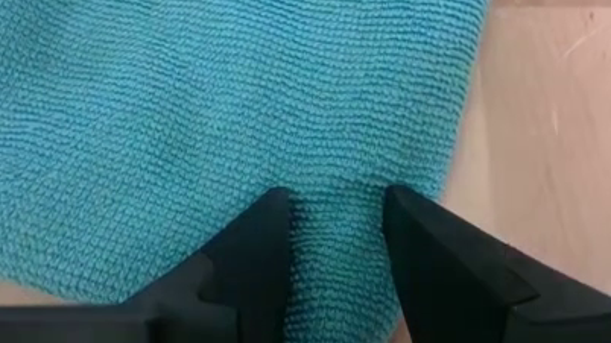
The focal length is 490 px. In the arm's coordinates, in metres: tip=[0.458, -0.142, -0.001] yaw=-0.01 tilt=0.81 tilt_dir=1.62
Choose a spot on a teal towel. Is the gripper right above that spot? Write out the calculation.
Teal towel: at (172, 40)
Where the gripper would land: (335, 209)
Offset right in the image ≈ -0.040 m
Offset up in the image ≈ 0.046 m
Image right, in the arm's axes = (cos(yaw), sin(yaw)) = (cos(-0.01), sin(-0.01)) = (1.000, -0.010)
Image up, in the arm's axes = (-sin(yaw), cos(yaw)) = (0.010, 1.000)
Move = offset right × image right + offset up × image up = -0.040 × (1.000, -0.010) + 0.046 × (0.010, 1.000) = (-0.040, 0.046) m
Target = tip + move = (0.458, -0.142) + (-0.040, 0.046) = (0.418, -0.096) m
Length of the move = √((-0.040)² + 0.046²) = 0.061 m
Lined up (within 0.02 m)? 0.061 ≥ 0.02, so no
